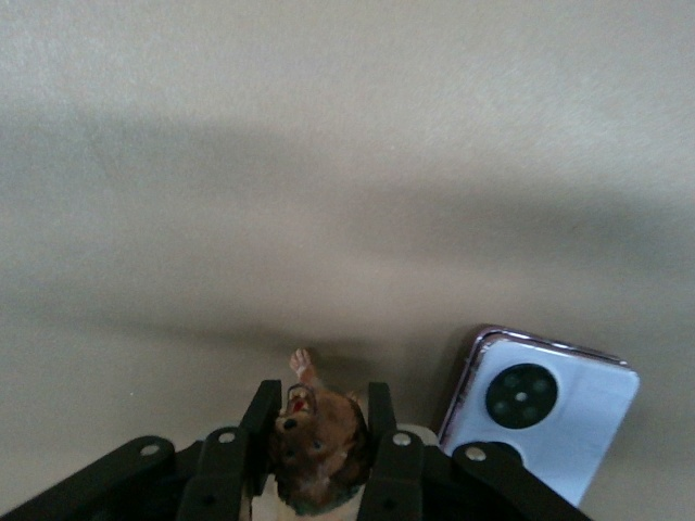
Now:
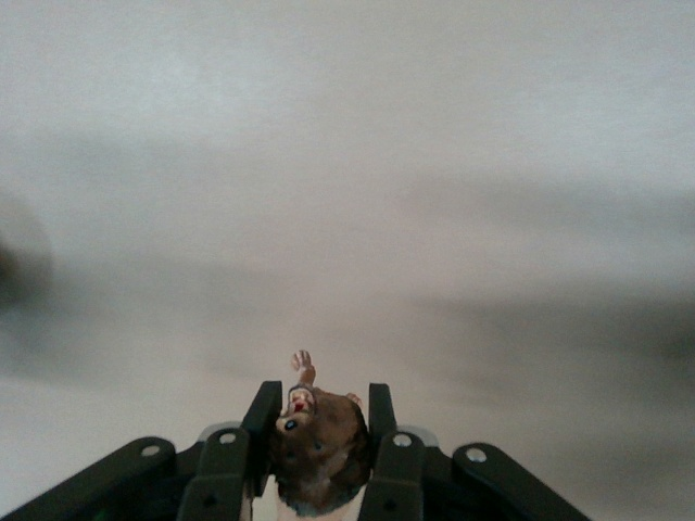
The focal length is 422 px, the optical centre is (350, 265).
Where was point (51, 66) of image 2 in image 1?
out of view
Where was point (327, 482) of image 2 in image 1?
moved
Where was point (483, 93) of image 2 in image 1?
out of view
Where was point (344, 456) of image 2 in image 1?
moved
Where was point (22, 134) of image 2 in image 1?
out of view
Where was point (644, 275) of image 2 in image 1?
[159, 286]
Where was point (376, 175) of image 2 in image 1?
out of view
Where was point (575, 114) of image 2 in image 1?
out of view
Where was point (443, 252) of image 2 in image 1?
out of view
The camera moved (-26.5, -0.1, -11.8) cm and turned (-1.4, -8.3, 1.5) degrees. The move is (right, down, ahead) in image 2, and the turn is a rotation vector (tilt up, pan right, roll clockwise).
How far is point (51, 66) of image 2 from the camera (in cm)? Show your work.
In image 1: out of view, so can't triangulate
Depth ≈ 29.8 cm
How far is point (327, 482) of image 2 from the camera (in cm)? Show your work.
In image 1: it moved, so can't triangulate
Depth ≈ 11.9 cm
